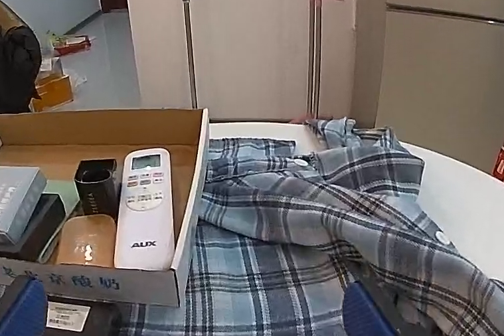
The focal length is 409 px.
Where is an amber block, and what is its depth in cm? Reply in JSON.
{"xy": [88, 247], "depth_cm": 27.6}
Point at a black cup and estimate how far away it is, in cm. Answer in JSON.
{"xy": [95, 183], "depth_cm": 29.9}
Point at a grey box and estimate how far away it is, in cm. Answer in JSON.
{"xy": [8, 203], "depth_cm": 28.0}
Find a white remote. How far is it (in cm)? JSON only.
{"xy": [145, 207], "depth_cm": 30.1}
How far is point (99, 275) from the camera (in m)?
0.24
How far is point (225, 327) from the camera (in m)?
0.24
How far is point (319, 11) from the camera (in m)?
1.28
